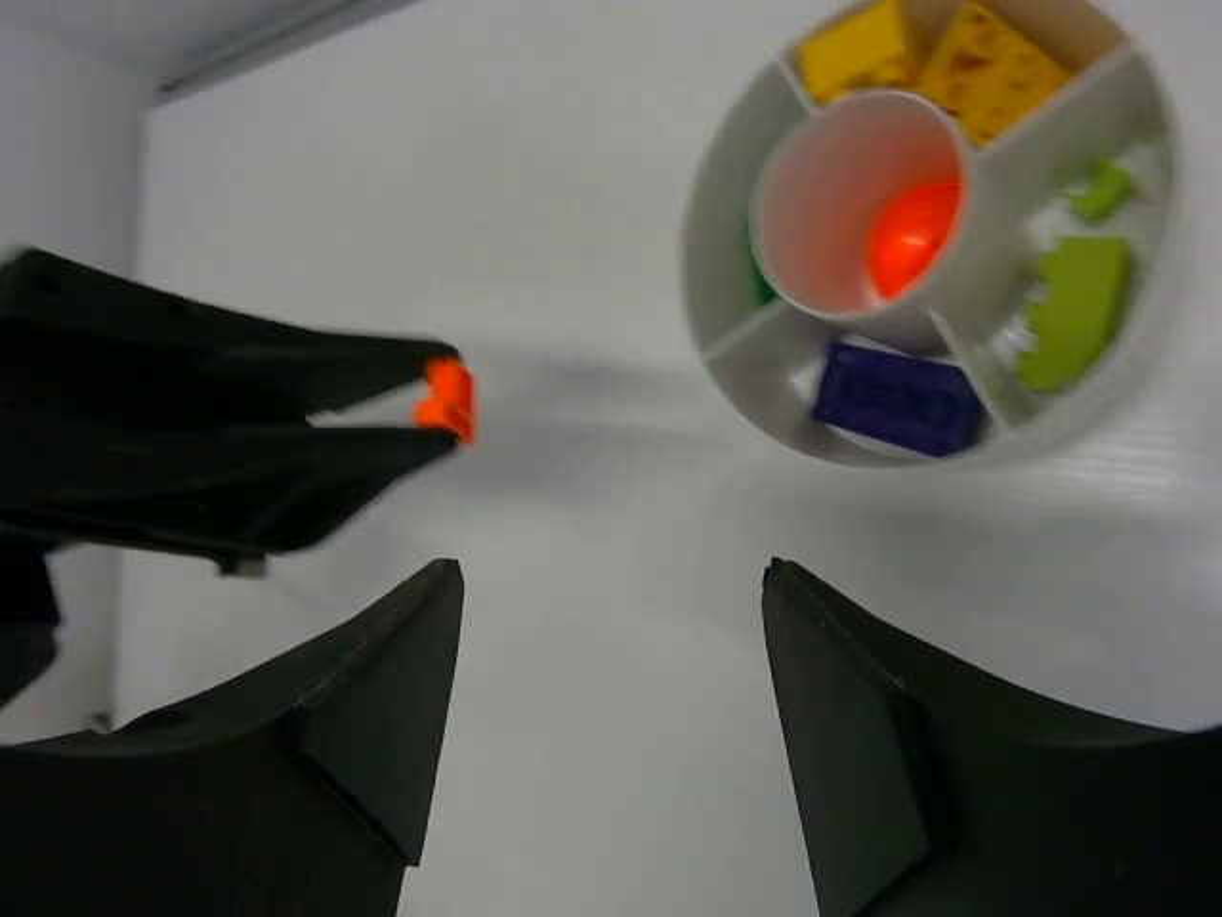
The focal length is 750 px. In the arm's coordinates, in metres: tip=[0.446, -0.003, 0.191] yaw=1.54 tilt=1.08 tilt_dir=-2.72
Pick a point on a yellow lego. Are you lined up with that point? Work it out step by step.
Yellow lego: pixel (871, 48)
Spot straight below the gripper: (929, 538)
Offset right in the picture ≈ 0.016 m (measured in the arm's xy plane; from this camera angle, the point appears left of the landing spot)
Offset up in the picture ≈ 0.155 m
Picture right, in the arm's axes = (cos(yaw), sin(yaw)) = (cos(1.54), sin(1.54)) = (0.031, 1.000)
Picture up, in the arm's axes = (-sin(yaw), cos(yaw)) = (-1.000, 0.031)
Move = offset right · picture right + offset up · picture up = 0.016 · (0.031, 1.000) + 0.155 · (-1.000, 0.031) = (-0.155, 0.021) m
Target = tip + move = (0.446, -0.003) + (-0.155, 0.021) = (0.291, 0.018) m
Distance to move = √((-0.155)² + 0.021²) = 0.156 m
Lined up (within 0.02 m)? 0.156 ≥ 0.02, so no
